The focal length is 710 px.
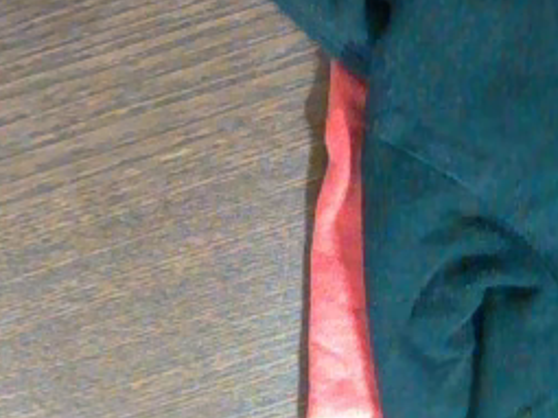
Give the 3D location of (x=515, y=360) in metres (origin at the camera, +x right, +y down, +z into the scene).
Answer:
(0.067, 0.043, 0.205)

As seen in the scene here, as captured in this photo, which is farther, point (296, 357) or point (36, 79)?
point (296, 357)

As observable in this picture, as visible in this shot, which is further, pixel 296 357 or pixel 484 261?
pixel 296 357

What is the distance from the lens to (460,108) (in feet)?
0.624

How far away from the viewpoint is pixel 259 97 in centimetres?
20.6

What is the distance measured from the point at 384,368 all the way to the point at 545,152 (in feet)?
0.246

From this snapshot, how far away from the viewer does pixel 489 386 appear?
0.207 meters

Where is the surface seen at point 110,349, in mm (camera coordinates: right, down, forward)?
(-52, 43, 214)

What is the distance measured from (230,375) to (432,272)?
6.9 cm

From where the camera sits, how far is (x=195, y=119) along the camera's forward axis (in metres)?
0.206

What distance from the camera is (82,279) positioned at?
210mm

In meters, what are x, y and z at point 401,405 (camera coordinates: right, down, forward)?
(0.036, 0.058, 0.209)

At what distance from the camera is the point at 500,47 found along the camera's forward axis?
0.190 m

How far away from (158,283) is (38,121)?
0.193 feet

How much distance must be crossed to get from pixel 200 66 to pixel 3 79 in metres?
0.056

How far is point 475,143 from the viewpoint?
0.192m

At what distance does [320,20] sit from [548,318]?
0.105m

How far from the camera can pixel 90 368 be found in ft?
0.703

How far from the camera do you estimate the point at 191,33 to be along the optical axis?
202 mm

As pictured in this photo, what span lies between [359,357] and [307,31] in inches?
3.81
